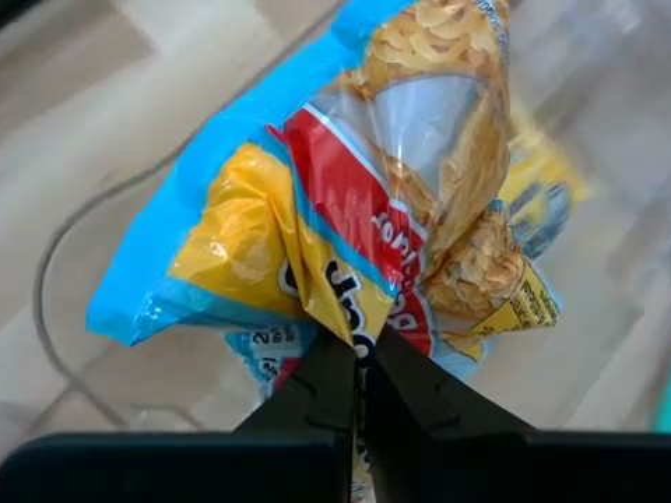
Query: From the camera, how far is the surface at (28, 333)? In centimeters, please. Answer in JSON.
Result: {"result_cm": 19.4}
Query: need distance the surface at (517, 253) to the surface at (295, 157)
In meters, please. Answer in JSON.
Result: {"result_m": 0.065}
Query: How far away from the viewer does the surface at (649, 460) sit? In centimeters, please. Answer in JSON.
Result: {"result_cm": 3.6}
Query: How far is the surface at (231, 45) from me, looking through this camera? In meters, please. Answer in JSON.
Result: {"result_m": 0.229}
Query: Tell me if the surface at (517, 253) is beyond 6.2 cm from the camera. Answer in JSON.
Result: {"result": true}
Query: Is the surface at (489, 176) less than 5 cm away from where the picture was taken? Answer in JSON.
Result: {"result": false}
